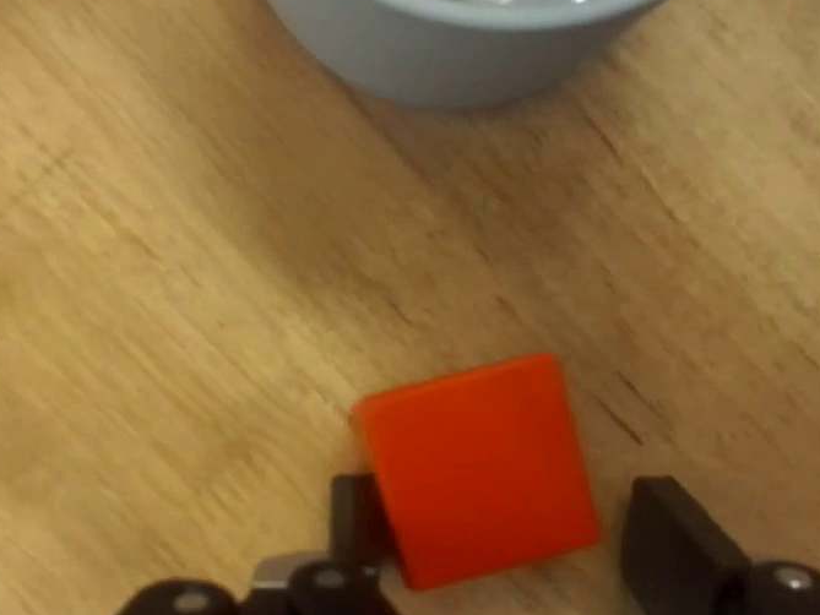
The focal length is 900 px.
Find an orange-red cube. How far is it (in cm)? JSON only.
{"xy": [477, 471], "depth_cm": 14.2}
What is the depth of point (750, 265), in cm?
17.1
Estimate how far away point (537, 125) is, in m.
0.168
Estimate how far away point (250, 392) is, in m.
0.169
